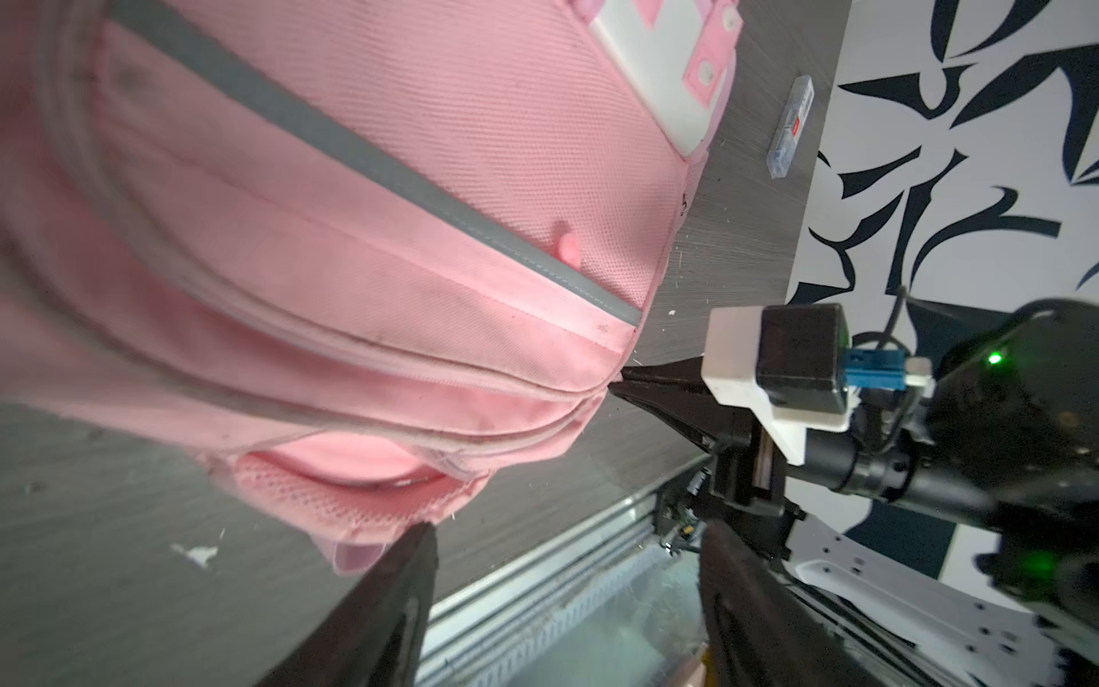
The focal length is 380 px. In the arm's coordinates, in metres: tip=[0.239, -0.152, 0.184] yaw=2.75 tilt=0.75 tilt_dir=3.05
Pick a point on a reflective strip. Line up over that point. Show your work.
Reflective strip: pixel (521, 251)
Where the gripper would land: (427, 431)
Gap right in the picture ≈ 0.050 m
Gap up in the picture ≈ 0.061 m
Picture right, in the arm's axes = (cos(yaw), sin(yaw)) = (cos(2.75), sin(2.75)) = (-0.924, 0.382)
Picture up, in the arm's axes = (-sin(yaw), cos(yaw)) = (-0.382, -0.924)
Move = gap right · picture right + gap up · picture up = 0.050 · (-0.924, 0.382) + 0.061 · (-0.382, -0.924) = (-0.070, -0.037) m
Target = tip + move = (0.239, -0.152) + (-0.070, -0.037) = (0.169, -0.189) m
Distance to move = √((-0.070)² + (-0.037)²) = 0.079 m
Lined up already (within 0.02 m)? 0.079 ≥ 0.02, so no
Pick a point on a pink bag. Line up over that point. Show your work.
Pink bag: pixel (341, 213)
Where the gripper would land: (427, 431)
Gap right in the picture ≈ -0.018 m
Gap up in the picture ≈ 0.076 m
Picture right, in the arm's axes = (cos(yaw), sin(yaw)) = (cos(2.75), sin(2.75)) = (-0.924, 0.382)
Picture up, in the arm's axes = (-sin(yaw), cos(yaw)) = (-0.382, -0.924)
Move = gap right · picture right + gap up · picture up = -0.018 · (-0.924, 0.382) + 0.076 · (-0.382, -0.924) = (-0.012, -0.077) m
Target = tip + move = (0.239, -0.152) + (-0.012, -0.077) = (0.227, -0.229) m
Distance to move = √((-0.012)² + (-0.077)²) = 0.078 m
Lined up already (within 0.02 m)? 0.078 ≥ 0.02, so no
